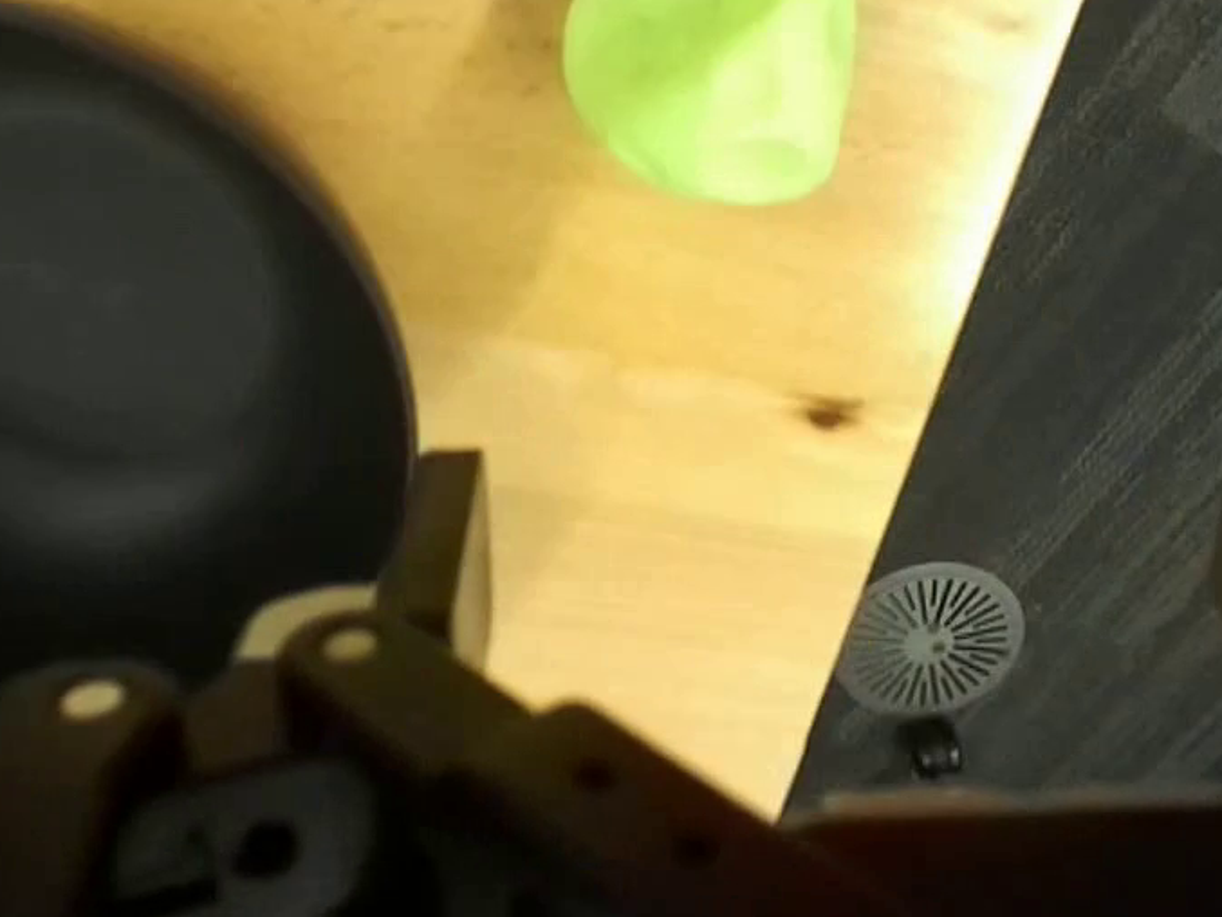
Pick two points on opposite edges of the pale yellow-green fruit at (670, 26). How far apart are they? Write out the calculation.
Real size ~ 5.8 cm
Endpoints: (565, 20), (855, 39)
Size in the image = sqrt((855 - 565)**2 + (39 - 20)**2) = 291 px
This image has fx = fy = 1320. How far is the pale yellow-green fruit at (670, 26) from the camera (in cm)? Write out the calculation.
Distance = focal length * real size / size in the image = 1320 * 5.8 / 291 = 26.3 cm
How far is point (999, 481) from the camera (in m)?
1.359
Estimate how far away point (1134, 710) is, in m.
1.535
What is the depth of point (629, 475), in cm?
35.3
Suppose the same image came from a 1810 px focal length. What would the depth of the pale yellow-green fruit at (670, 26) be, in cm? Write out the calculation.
Distance = focal length * real size / size in the image = 1810 * 5.8 / 291 = 36.1 cm
